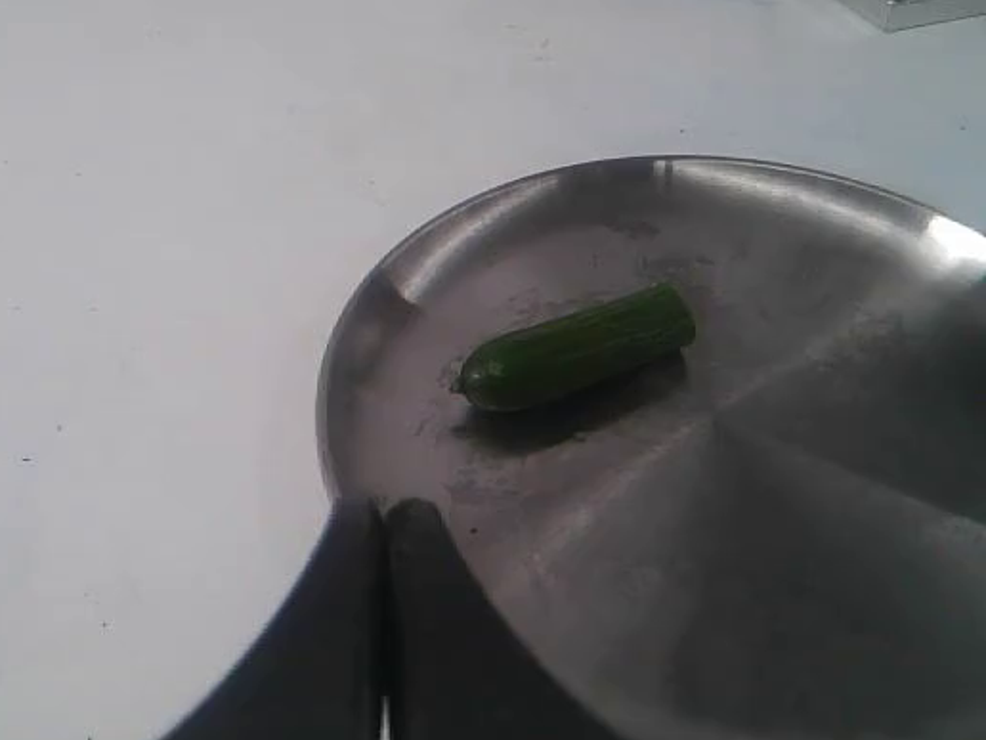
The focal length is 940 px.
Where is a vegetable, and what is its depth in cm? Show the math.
Location: (576, 350)
Edges: (456, 392), (693, 316)
Span in pixels = sqrt((693 - 456)^2 + (392 - 316)^2) = 249 px
Real span ≈ 8.7 cm
Depth = focal length * real span / span in pixels = 940 * 8.7 / 249 = 32.8 cm
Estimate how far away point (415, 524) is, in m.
0.106
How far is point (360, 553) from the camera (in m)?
0.099
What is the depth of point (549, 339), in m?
0.306
